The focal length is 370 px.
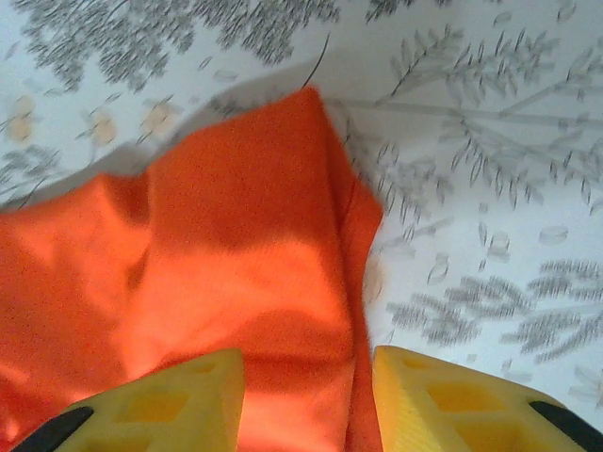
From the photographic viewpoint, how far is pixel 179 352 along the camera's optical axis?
15.2 cm

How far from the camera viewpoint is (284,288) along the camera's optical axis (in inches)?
5.18

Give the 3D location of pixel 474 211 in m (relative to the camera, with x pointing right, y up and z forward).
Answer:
(0.059, 0.005, 0.128)

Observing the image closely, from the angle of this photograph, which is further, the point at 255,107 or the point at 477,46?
the point at 255,107

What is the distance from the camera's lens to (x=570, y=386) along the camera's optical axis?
0.134 meters

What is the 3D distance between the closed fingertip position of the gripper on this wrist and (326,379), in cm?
5.1

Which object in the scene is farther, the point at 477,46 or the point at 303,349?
the point at 303,349

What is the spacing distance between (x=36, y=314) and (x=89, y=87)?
0.365ft

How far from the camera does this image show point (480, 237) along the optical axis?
0.129 metres

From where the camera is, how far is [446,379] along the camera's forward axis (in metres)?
0.072

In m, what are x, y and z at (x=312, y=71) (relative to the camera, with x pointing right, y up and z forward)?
(0.003, 0.055, 0.130)

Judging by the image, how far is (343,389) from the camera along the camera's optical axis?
14.0 centimetres

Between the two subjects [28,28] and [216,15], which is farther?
[28,28]

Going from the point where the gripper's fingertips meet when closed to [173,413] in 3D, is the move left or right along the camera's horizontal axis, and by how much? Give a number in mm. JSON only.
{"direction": "left", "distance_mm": 27}

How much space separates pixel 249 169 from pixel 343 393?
0.092 m

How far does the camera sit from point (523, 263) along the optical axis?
5.03 inches

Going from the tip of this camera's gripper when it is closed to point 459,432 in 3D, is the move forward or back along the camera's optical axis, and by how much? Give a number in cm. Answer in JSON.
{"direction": "back", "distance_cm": 3.6}

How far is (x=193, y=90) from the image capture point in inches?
5.66

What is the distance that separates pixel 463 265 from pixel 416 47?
0.252 ft

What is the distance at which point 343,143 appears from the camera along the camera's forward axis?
134mm

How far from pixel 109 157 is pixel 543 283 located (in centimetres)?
18.1

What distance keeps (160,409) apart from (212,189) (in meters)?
0.073

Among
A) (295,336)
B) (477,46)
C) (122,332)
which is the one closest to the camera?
(477,46)

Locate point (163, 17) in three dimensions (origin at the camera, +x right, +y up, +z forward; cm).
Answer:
(-5.4, 8.0, 14.0)

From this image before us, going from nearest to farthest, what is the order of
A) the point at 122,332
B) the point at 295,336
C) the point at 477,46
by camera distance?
the point at 477,46 → the point at 295,336 → the point at 122,332

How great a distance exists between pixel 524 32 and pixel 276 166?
0.087 m

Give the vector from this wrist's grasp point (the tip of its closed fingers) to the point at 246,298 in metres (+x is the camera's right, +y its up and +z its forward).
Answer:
(-0.022, 0.009, 0.041)
